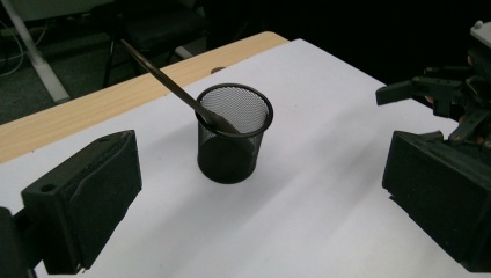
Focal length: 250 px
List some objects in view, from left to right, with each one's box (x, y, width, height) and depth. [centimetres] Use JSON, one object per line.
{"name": "black chair", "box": [91, 0, 119, 87], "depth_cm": 100.3}
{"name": "brown spatula", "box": [122, 39, 119, 95], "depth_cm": 24.8}
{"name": "black mesh pen holder", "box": [196, 83, 77, 101], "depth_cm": 29.3}

